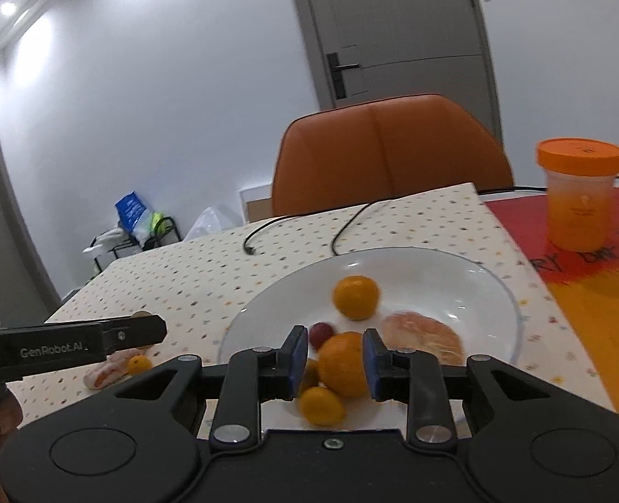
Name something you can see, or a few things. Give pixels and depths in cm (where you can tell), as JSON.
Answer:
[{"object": "mandarin", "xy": [355, 297], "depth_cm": 26.8}, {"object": "tiny orange fruit", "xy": [138, 365]}, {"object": "small red fruit", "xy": [323, 333]}, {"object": "peeled citrus", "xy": [421, 340]}, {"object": "small yellow-orange fruit", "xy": [320, 405], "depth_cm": 18.9}, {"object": "orange-lidded jar", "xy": [580, 197], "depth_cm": 25.7}]

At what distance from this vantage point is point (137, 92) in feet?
5.49

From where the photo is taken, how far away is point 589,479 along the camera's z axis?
0.03 metres

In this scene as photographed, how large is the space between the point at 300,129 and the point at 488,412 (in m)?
0.65

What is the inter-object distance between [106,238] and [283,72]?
143.7 cm

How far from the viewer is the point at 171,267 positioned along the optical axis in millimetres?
522

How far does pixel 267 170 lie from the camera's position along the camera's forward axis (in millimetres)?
1782

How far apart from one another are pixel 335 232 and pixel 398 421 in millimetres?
321

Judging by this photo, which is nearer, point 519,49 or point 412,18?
point 519,49

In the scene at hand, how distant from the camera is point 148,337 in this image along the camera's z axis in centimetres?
16.9

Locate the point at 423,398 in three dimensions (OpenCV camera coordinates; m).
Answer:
(0.025, 0.033, 0.069)

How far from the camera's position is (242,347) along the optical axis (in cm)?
24.8

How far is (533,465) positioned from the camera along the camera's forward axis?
4.0cm

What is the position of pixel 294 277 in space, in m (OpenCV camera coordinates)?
(-0.014, 0.023, 0.311)

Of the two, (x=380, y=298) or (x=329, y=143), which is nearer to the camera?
(x=380, y=298)

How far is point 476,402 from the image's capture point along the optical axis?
71 mm

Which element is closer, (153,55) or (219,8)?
(219,8)

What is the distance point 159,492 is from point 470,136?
2.334 ft
